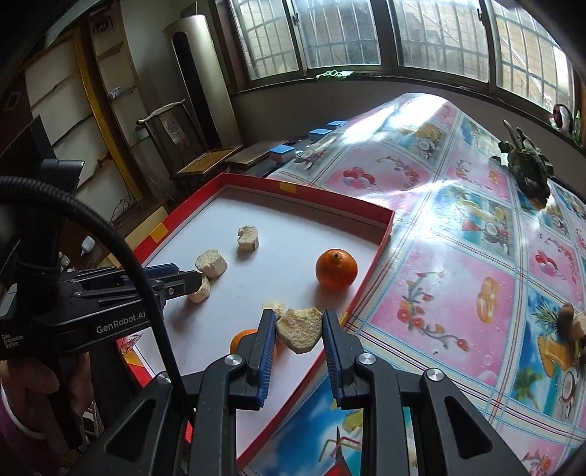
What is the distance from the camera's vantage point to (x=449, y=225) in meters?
0.225

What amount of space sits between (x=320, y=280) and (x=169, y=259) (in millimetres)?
199

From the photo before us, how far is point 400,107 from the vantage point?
370mm

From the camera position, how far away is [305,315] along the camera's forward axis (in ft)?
0.400

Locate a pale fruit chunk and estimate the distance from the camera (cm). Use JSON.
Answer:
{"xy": [299, 328], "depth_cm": 11.7}

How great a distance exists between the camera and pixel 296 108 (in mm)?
1357

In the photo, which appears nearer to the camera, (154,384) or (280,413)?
(154,384)

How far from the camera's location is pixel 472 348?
13.2cm

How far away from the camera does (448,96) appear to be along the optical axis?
733 mm

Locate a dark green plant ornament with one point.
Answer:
[527,165]

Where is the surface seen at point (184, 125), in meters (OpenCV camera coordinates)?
(-0.837, -1.020, 1.336)

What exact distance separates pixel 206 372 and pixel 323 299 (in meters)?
0.132

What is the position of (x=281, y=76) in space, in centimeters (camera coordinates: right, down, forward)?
(-10.4, -145.7, 134.9)

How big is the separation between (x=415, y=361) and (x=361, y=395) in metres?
0.106

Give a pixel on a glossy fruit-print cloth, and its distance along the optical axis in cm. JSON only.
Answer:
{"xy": [476, 256], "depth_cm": 18.7}

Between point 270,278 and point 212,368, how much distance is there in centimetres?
14.2

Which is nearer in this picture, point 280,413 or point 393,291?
point 280,413

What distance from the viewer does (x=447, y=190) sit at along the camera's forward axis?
0.881 ft

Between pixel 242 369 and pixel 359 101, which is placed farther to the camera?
pixel 359 101

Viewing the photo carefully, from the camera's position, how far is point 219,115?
1.480m
